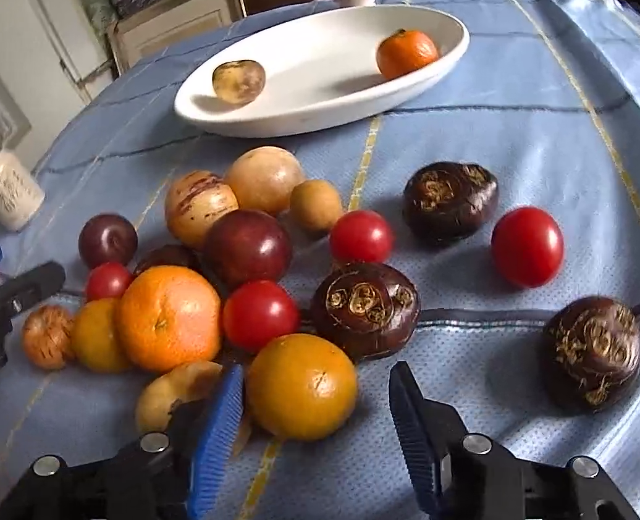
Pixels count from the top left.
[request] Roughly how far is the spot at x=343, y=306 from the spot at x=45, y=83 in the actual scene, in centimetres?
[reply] about 162.2 cm
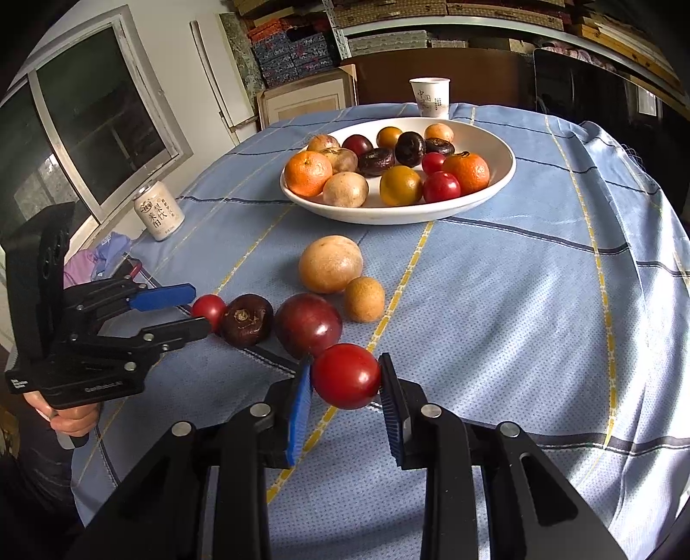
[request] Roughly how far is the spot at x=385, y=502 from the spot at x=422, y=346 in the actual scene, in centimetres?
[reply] about 9.2 cm
